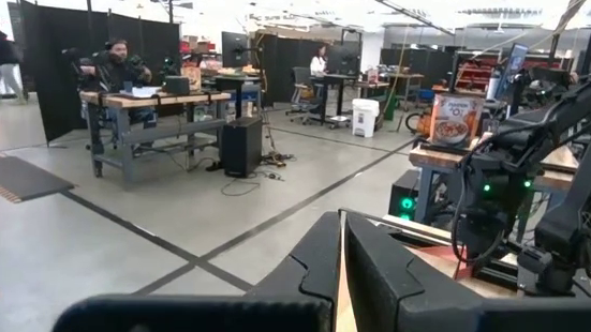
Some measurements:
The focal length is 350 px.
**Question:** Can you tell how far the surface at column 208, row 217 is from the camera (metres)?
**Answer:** 2.852 m.

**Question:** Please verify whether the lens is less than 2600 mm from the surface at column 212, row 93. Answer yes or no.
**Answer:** No.

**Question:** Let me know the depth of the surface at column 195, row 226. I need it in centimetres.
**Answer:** 270.3 cm.

